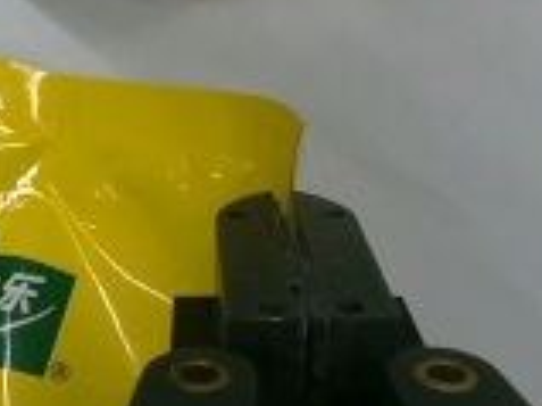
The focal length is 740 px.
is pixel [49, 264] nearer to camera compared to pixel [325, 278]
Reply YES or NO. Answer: NO
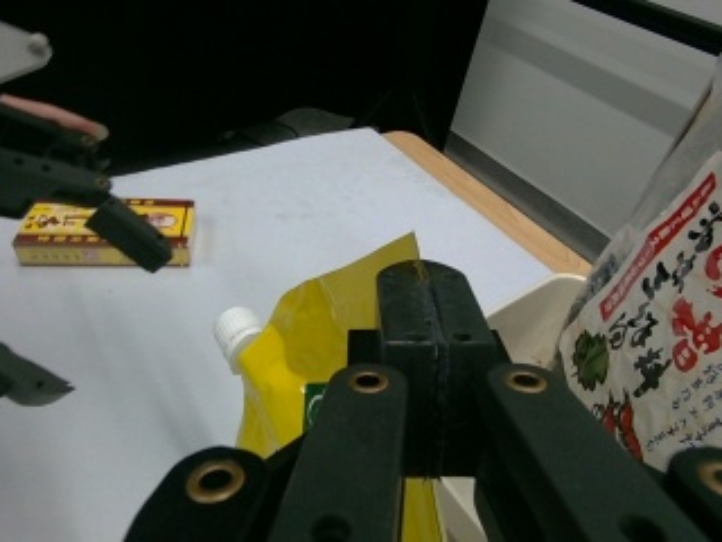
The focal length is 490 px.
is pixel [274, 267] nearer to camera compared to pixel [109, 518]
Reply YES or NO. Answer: NO
